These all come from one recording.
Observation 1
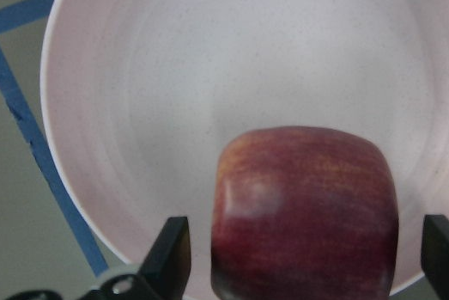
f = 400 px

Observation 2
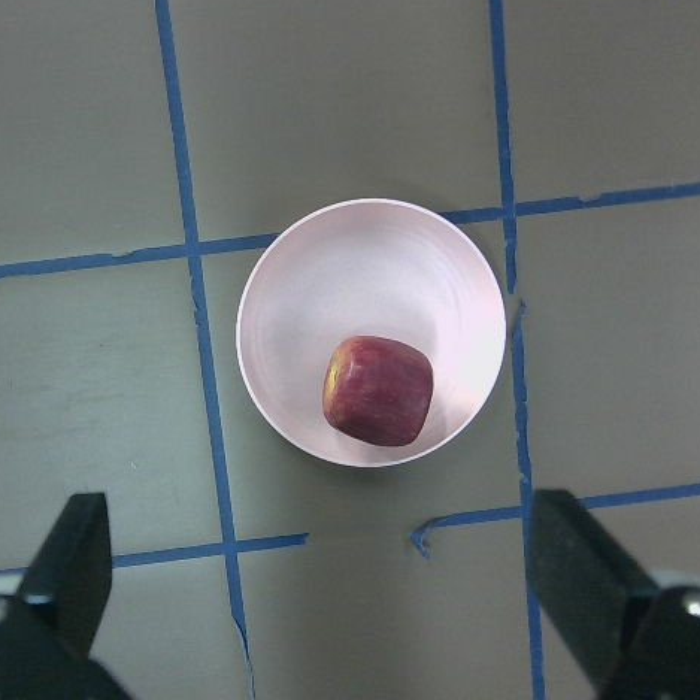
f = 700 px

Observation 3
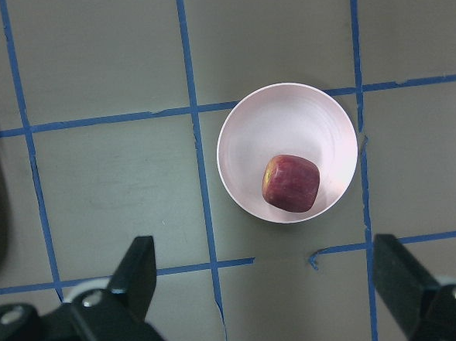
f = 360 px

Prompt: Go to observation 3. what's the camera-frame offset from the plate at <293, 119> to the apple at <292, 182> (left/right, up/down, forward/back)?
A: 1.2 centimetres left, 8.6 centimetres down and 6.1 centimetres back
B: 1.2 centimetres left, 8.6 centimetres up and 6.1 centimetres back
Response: A

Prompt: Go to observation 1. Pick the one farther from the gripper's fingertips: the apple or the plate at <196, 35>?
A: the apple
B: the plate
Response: B

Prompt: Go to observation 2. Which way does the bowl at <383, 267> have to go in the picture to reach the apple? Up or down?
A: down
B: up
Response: A

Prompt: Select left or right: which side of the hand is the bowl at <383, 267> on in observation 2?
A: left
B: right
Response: B

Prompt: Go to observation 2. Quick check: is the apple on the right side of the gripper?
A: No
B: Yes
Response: B

